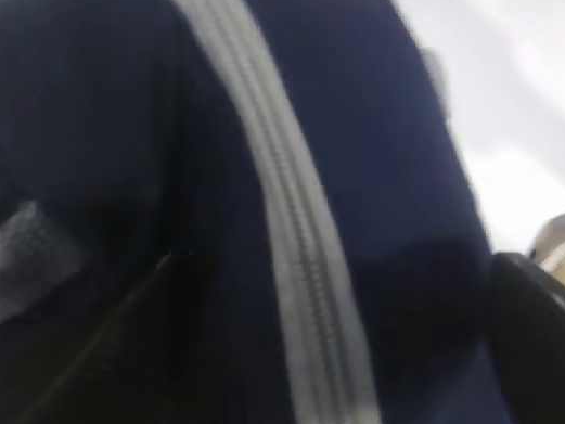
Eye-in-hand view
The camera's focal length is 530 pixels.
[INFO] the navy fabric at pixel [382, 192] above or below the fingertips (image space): above
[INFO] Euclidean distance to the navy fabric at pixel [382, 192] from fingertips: 3 cm
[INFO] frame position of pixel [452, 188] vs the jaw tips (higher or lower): higher
